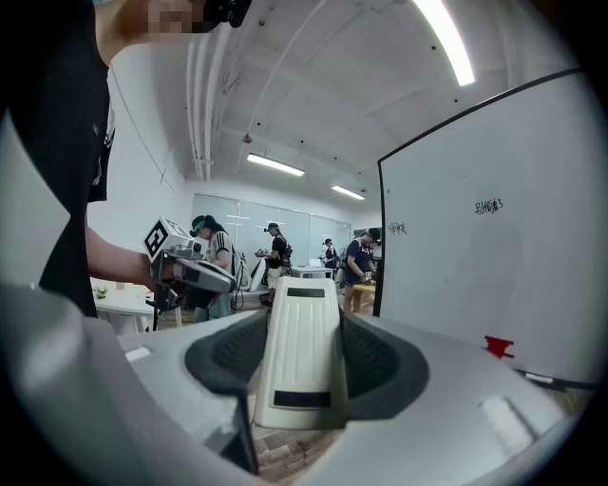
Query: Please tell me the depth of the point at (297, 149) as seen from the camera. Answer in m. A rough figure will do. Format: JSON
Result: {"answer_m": 3.4}
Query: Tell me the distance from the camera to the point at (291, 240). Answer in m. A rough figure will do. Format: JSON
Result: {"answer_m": 4.4}
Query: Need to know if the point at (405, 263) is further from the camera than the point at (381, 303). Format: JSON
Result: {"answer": false}
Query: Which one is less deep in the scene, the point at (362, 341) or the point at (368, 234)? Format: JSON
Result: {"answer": "point at (362, 341)"}
